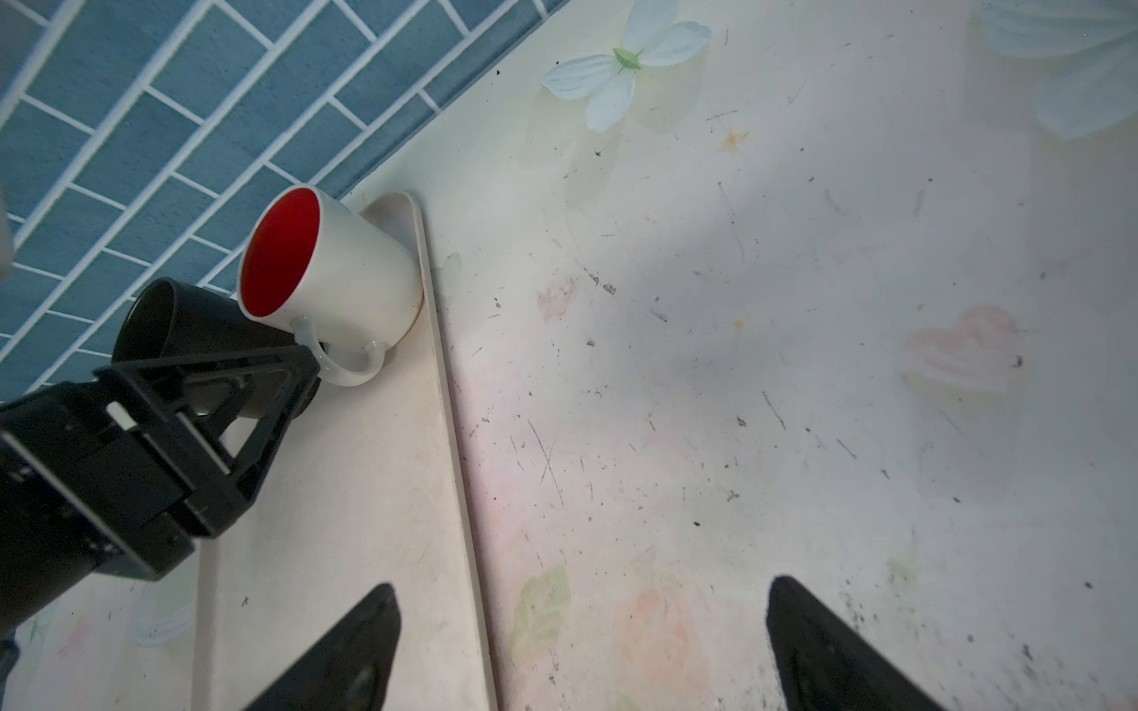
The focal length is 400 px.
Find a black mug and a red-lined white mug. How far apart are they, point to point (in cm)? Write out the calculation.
Black mug: at (184, 319), depth ≈ 25.3 cm
Red-lined white mug: at (329, 282), depth ≈ 23.4 cm
Gap in the image plane ≈ 10.5 cm
Depth gap = 25.3 - 23.4 = 1.9 cm
Distance = sqrt(gap in the image plane^2 + depth gap^2) = sqrt(10.5^2 + 1.9^2) = 10.7 cm
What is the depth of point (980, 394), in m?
0.156
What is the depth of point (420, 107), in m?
0.382
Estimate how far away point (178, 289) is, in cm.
26.0
